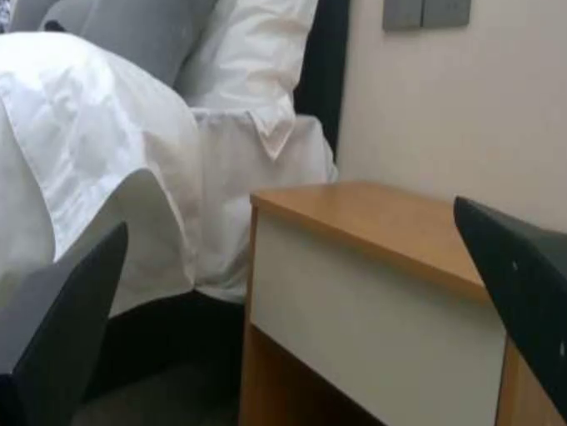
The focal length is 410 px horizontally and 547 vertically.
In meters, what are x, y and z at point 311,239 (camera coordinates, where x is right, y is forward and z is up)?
(0.037, 0.566, -0.027)

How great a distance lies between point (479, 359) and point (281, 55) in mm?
565

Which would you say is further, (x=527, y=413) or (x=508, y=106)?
(x=508, y=106)

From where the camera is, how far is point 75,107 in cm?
43.1

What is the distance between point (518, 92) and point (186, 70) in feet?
2.022

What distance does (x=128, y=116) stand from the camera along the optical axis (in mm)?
420

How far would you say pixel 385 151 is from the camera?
2.868 ft

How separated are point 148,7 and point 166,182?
365 millimetres

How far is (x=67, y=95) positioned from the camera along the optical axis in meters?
0.435

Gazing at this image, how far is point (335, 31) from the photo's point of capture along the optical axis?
0.895 m

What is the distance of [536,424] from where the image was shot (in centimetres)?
49.5

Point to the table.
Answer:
(376, 221)

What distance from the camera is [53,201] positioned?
41.9 centimetres

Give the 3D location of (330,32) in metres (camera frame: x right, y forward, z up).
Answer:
(0.102, 0.892, 0.301)

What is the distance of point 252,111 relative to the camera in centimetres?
76.1

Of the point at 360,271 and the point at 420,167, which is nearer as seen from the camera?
the point at 360,271

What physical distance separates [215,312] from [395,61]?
524mm

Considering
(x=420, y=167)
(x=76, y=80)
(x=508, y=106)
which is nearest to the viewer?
(x=76, y=80)
